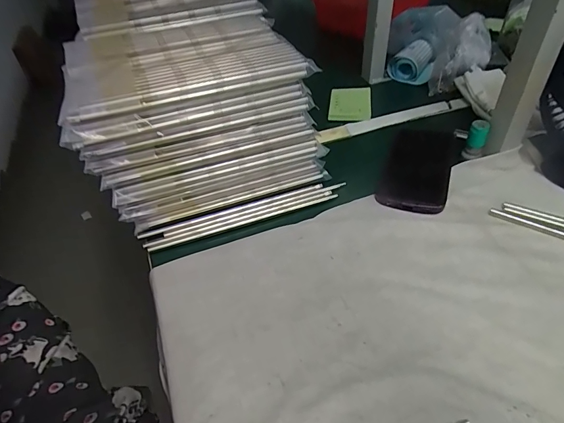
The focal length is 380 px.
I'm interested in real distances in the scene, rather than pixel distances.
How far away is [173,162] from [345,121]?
309 mm

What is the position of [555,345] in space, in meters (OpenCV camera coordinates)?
(0.227, 0.112, 0.314)

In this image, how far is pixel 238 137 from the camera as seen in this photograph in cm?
41.1

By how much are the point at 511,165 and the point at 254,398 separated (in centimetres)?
42.2

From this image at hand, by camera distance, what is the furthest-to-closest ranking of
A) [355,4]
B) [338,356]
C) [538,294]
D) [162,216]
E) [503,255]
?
1. [355,4]
2. [162,216]
3. [503,255]
4. [538,294]
5. [338,356]

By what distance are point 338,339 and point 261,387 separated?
76 mm

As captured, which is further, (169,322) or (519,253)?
(519,253)

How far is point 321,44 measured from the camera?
1.133 meters

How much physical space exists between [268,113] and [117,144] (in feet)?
0.510

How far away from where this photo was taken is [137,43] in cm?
42.0

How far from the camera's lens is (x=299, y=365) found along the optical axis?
1.029 ft

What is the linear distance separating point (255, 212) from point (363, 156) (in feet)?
0.578

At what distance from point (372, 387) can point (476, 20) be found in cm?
60.9

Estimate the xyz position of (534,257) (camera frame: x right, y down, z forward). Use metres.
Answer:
(0.255, 0.046, 0.382)

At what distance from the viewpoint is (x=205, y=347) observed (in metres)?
0.329

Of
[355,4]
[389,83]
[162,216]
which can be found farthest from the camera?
[355,4]

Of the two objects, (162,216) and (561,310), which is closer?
(561,310)

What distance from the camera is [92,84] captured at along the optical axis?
1.176 feet

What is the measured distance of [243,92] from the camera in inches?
15.06

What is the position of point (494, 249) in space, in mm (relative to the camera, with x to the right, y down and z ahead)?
(221, 40, 393)

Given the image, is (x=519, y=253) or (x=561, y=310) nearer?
(x=561, y=310)

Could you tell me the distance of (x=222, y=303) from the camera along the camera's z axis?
1.183 feet

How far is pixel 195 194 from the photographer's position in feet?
1.434
